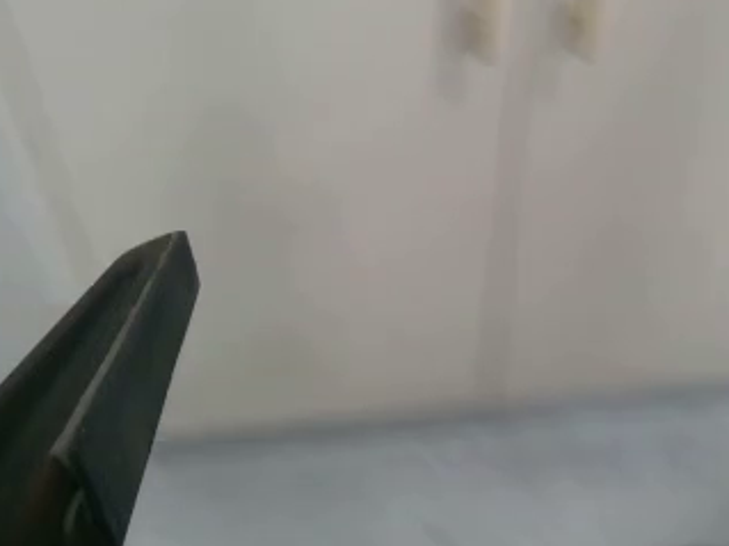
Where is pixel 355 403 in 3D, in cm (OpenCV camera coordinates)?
(-0.7, 14.7, 84.5)

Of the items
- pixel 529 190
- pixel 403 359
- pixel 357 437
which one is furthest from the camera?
pixel 357 437

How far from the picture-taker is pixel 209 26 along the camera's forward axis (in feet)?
1.837

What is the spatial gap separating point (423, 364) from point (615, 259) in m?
0.233

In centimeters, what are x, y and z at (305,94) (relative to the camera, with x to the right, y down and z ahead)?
(-4.5, -14.1, 60.0)

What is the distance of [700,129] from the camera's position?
2.127 ft

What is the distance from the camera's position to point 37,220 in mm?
649

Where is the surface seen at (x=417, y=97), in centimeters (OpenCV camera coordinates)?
(4.5, -14.3, 60.9)

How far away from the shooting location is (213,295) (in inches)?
28.56

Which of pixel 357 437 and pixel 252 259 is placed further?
pixel 357 437

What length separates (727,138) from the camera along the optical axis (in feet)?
2.151

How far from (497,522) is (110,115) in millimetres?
606

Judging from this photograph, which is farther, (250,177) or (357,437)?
(357,437)

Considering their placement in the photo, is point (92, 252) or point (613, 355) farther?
point (613, 355)

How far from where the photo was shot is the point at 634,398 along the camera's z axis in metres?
0.926

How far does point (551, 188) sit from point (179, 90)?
0.332 m

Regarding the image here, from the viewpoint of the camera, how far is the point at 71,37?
55.9cm

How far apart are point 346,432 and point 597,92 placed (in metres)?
0.525

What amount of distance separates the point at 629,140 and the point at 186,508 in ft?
2.099

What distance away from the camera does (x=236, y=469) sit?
0.919m

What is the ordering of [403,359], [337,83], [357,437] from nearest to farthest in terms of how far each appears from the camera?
[337,83], [403,359], [357,437]

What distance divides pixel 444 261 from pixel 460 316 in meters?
0.079

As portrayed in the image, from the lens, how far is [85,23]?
0.553m
